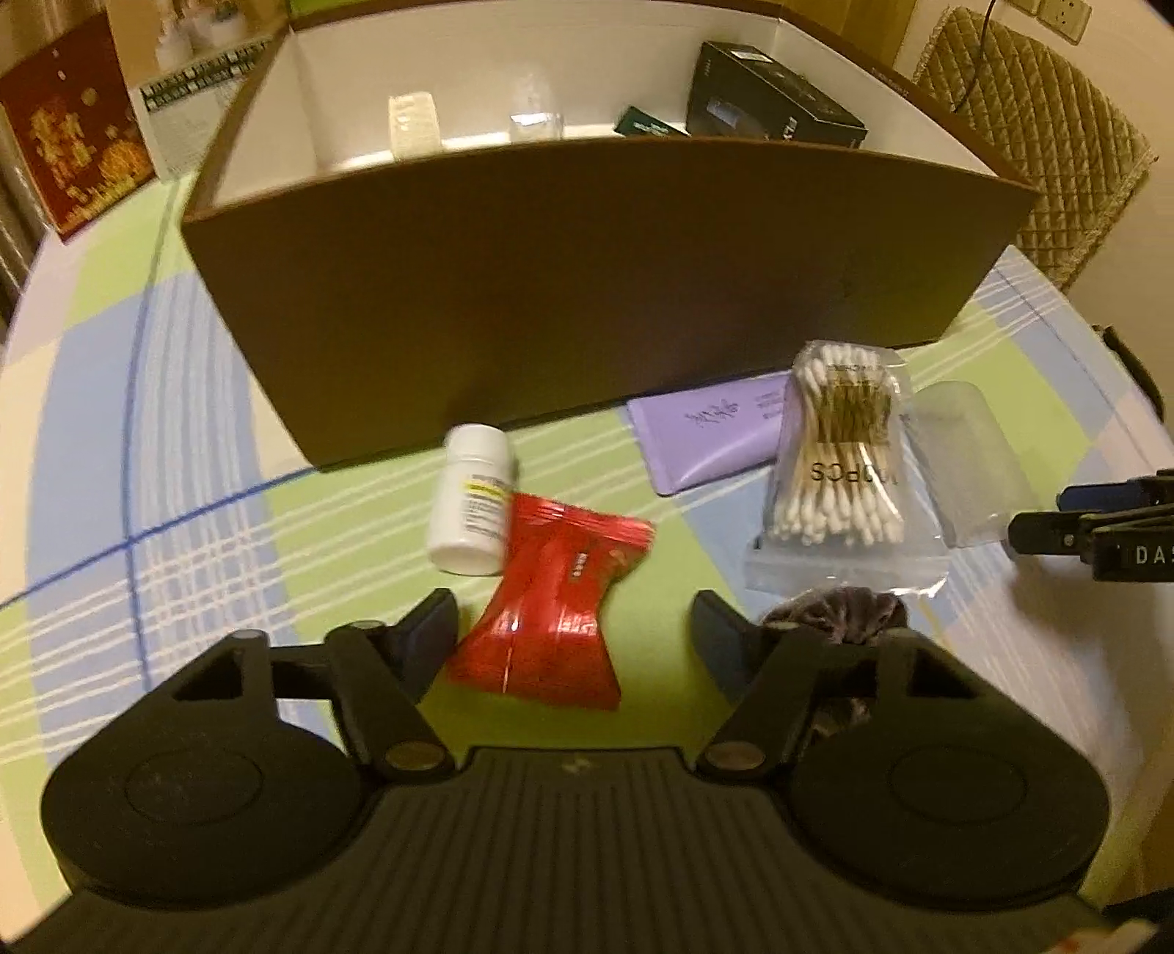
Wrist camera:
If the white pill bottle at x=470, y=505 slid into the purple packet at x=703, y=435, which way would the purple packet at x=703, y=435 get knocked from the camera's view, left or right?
right
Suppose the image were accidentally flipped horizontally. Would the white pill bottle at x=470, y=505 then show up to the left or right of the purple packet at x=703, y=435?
right
